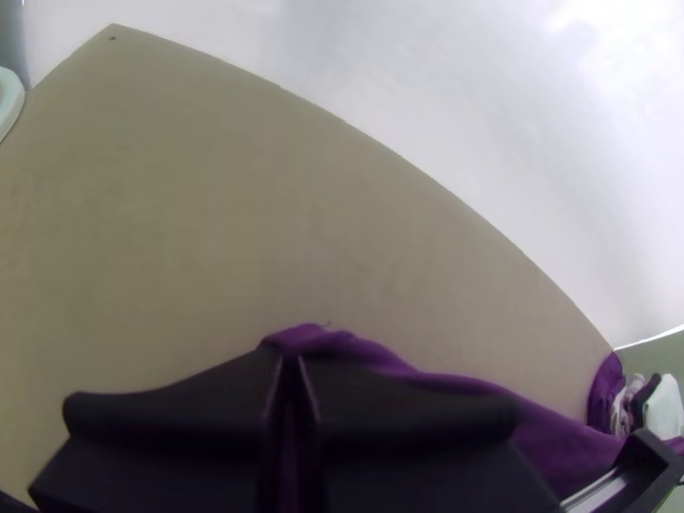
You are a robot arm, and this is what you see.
If I'm looking through this camera, how far away is pixel <90, 384>? [millimeters] No need to be exact. Answer in JSON.
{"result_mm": 136}
I'd like the distance from the camera to pixel <194, 241>. [millimeters] No need to be exact. Answer in JSON.
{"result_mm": 197}
pixel <290, 11> or pixel <513, 256> nearer to camera
Answer in JSON.
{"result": "pixel <290, 11>"}
Pixel <192, 318> — depth? [millimeters] No need to be exact. Answer in JSON.
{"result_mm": 181}
Depth estimate for pixel <414, 169>, please. [millimeters] No need to be exact. Answer in JSON.
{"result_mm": 335}
